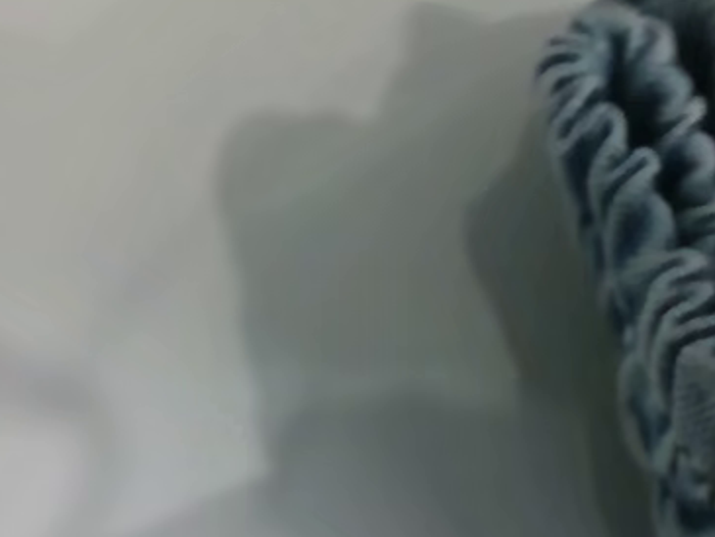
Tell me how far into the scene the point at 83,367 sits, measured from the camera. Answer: Approximately 18.6 centimetres
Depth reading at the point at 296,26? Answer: Approximately 21.9 centimetres
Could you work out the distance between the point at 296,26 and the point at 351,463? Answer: Approximately 7.8 centimetres
